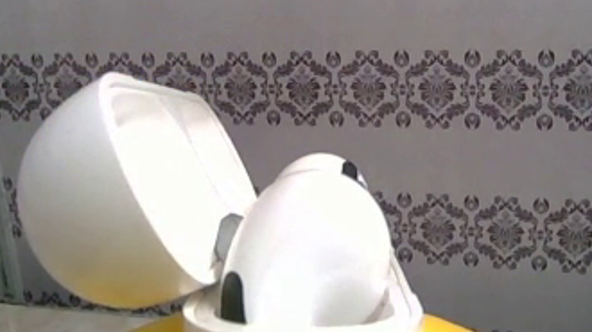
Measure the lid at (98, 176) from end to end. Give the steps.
Real span ≈ 2.1 cm
Edges: (29, 144), (218, 232)
Span in the image = √((218 − 29)² + (232 − 144)²) = 208 px
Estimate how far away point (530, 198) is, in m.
0.616
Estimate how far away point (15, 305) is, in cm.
69.7
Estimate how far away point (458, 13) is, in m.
0.590
